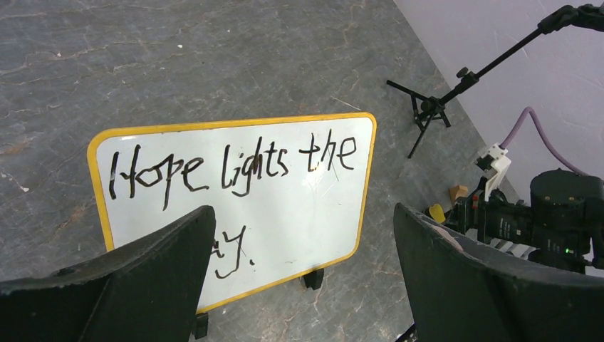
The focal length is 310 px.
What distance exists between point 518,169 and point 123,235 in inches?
33.34

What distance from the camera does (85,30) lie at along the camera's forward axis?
426 mm

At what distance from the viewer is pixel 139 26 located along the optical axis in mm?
466

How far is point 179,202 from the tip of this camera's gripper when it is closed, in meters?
0.175

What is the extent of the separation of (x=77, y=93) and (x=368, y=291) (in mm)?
483

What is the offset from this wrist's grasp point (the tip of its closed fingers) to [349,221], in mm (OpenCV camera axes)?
(59, 48, 267)

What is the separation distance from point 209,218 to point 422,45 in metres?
0.851

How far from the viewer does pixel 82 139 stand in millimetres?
371

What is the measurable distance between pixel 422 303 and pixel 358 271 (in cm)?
37.4

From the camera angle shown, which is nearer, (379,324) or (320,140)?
(320,140)

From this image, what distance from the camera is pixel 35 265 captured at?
308 millimetres

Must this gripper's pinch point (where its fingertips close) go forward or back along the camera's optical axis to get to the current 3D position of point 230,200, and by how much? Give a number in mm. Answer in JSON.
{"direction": "forward", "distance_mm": 159}

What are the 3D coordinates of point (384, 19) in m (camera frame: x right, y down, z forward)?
(0.199, -0.392, 0.788)

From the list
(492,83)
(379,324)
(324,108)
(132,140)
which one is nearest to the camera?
(132,140)

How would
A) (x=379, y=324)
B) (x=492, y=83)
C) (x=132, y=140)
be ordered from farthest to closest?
(x=492, y=83) → (x=379, y=324) → (x=132, y=140)

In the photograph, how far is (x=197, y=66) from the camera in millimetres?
484

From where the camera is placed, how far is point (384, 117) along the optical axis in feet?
2.090

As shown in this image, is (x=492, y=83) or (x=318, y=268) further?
(x=492, y=83)

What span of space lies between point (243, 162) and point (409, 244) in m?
0.210

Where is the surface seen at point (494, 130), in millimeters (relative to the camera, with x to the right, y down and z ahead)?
(479, -107, 780)

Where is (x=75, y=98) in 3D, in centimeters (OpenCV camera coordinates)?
(-29.3, -9.3, 38.5)

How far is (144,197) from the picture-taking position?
0.863 feet

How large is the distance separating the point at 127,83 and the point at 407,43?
2.181 ft

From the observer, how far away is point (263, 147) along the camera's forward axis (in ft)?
1.011

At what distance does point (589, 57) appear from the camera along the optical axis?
61.1 cm

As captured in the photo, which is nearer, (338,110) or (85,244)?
(85,244)

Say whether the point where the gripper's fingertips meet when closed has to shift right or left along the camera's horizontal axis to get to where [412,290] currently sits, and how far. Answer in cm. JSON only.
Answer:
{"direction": "right", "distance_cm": 4.4}
